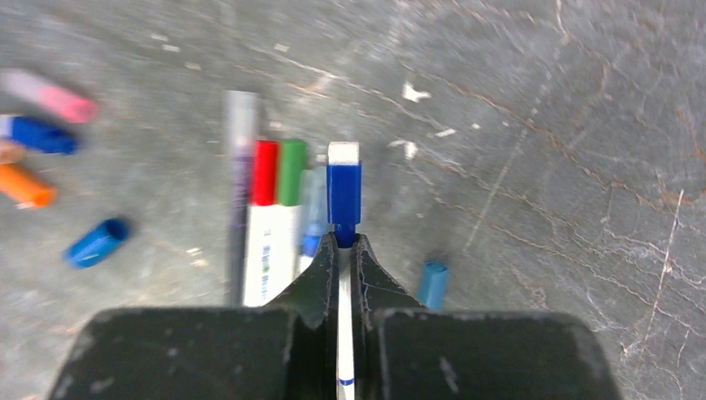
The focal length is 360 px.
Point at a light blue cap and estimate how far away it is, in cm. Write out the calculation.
Location: (432, 283)
Endpoints: (420, 282), (446, 288)
Size in pixels = sqrt((446 - 420)**2 + (288 - 282)**2) = 27 px
True size ~ 1.3 cm
Depth = focal length * true size / size in pixels = 360 * 1.3 / 27 = 17.3 cm
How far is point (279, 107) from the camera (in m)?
0.170
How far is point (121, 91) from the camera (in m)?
0.181
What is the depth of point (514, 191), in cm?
16.3
